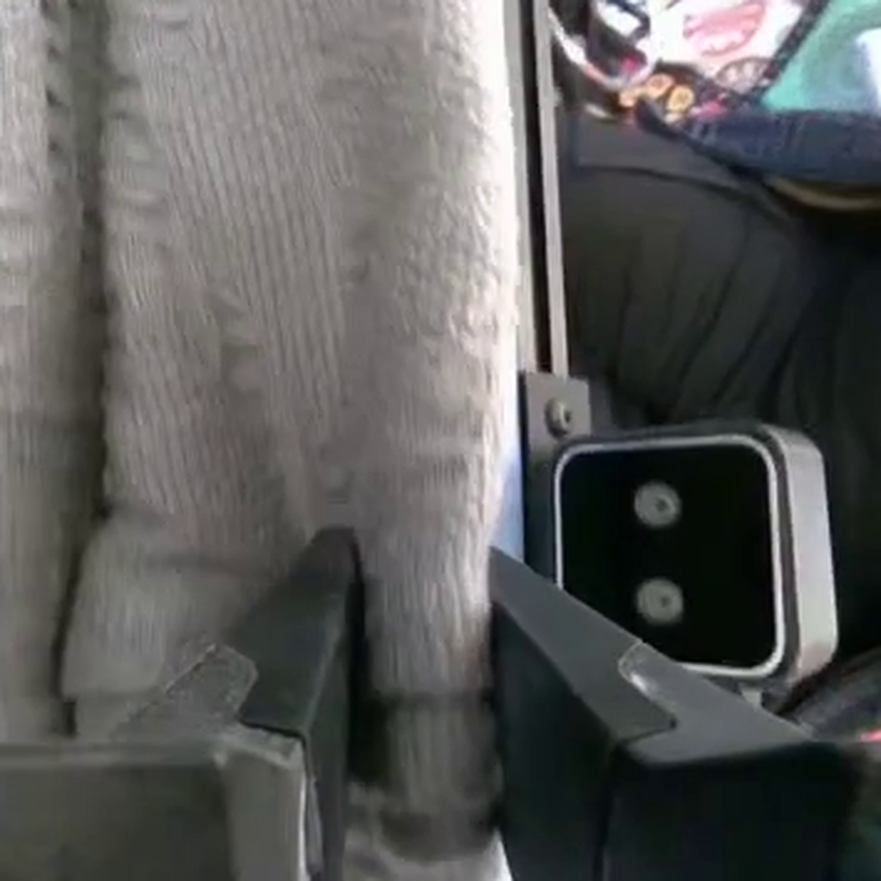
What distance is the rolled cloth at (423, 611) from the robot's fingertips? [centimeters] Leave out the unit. 2.2
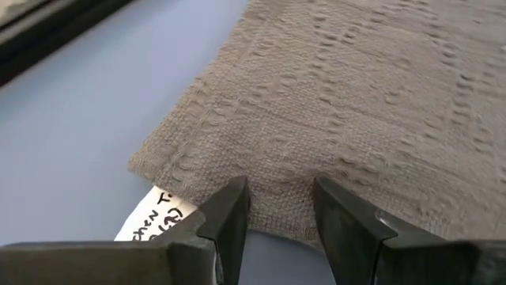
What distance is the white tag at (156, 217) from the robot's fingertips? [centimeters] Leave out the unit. 5.3
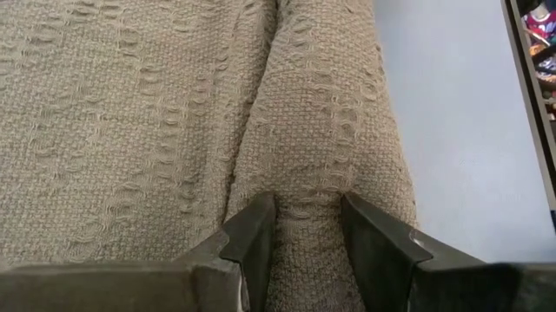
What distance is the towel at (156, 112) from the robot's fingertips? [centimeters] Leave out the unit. 8.5
